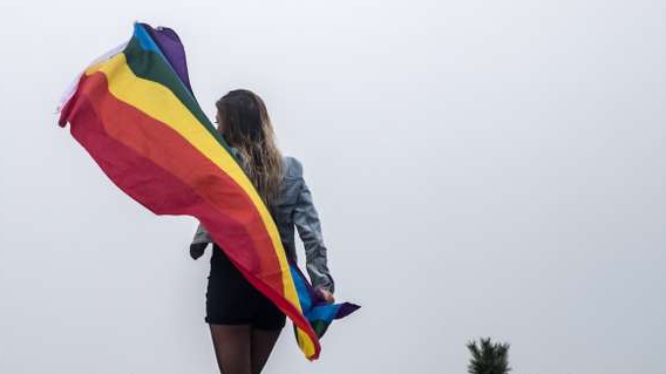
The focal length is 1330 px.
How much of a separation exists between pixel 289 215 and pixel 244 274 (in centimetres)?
34

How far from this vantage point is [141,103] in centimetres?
540

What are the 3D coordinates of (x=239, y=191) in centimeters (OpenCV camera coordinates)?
(-35, 2, 498)

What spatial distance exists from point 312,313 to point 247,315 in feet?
0.98

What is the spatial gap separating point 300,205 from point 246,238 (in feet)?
1.00

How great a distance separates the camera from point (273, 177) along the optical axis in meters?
5.02

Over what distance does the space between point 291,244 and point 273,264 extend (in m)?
0.24

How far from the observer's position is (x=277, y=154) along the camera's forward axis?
16.5ft

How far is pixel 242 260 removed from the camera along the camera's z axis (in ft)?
15.9

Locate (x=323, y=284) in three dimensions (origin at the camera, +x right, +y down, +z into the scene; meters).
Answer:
(-0.04, 0.37, 5.07)

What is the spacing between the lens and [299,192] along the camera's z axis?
5082 millimetres

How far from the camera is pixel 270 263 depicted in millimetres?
4863

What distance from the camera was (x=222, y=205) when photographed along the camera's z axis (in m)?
5.01

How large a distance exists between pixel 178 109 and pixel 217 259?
74 cm

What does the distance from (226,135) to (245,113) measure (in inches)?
5.1

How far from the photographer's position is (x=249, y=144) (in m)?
5.03

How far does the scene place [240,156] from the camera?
5049 millimetres

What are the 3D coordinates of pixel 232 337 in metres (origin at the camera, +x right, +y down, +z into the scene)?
(-0.37, 0.55, 4.88)
